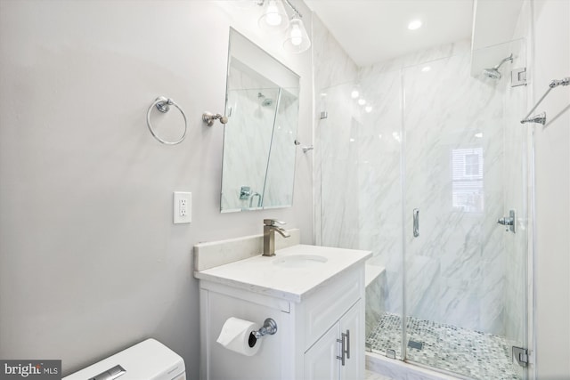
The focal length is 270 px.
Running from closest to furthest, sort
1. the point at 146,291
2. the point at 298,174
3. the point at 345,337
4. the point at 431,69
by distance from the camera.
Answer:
1. the point at 146,291
2. the point at 345,337
3. the point at 298,174
4. the point at 431,69

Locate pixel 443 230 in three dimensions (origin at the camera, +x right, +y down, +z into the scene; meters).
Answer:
(1.30, 0.34, 2.23)

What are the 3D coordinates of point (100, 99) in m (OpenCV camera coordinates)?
(-0.57, -0.28, 0.84)

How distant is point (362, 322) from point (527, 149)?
4.65 ft

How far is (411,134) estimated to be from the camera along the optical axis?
90.4 inches

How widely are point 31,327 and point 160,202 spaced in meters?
0.48

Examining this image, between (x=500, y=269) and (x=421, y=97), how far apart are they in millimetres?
1519

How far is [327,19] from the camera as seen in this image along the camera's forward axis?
2.19m

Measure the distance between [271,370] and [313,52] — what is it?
2083 millimetres

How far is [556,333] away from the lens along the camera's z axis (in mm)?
1161

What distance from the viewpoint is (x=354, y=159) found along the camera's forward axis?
255cm

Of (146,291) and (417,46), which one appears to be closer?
(146,291)

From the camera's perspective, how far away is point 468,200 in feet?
6.91

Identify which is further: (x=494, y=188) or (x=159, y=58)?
(x=494, y=188)

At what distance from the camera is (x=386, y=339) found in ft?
6.65

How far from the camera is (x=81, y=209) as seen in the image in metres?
0.80

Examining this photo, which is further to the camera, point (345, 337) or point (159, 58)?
point (345, 337)

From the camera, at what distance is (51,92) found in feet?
2.44

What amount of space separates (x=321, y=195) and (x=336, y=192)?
212 mm

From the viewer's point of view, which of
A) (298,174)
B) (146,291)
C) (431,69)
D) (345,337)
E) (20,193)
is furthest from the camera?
(431,69)

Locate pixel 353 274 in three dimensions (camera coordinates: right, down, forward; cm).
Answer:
(34, 42, 135)

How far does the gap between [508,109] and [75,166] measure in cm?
250

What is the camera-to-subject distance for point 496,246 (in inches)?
81.5
